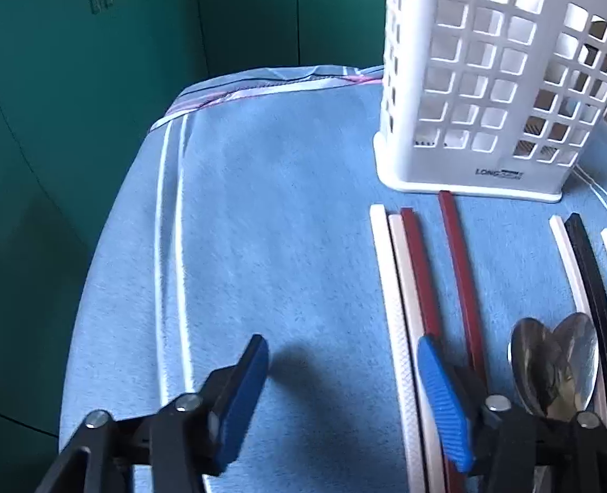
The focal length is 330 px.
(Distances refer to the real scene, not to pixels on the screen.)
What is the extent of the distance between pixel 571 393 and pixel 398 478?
0.268ft

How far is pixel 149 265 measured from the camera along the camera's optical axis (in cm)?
16.5

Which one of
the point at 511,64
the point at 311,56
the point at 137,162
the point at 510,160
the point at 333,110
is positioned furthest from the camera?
the point at 311,56

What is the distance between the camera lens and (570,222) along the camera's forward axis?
16.0cm

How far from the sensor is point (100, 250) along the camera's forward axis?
17.6cm

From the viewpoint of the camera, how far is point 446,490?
0.293ft

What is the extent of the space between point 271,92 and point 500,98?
194 millimetres

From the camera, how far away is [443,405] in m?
0.08

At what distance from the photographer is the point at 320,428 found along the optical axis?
0.11 m

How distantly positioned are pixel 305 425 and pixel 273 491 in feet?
0.10

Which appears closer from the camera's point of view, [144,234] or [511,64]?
[511,64]

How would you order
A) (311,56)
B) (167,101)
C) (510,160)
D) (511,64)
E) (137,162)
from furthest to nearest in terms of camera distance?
(311,56) > (167,101) > (137,162) > (510,160) > (511,64)

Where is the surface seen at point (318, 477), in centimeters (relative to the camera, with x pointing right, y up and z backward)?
(0.3, -8.5, -9.9)

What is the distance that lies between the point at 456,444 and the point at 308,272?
10.8 cm

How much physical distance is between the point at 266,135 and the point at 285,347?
0.511ft

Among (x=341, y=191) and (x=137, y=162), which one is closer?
(x=341, y=191)

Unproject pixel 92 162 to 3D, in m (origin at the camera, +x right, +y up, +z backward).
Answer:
(-0.468, 0.184, -0.592)

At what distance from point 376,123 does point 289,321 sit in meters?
0.17

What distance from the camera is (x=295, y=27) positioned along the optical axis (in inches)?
46.37

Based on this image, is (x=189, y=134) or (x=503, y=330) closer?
(x=503, y=330)

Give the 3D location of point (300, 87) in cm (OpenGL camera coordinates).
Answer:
(-0.6, 14.3, -26.9)

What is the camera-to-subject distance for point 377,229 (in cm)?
16.8

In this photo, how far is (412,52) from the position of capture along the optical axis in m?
0.12
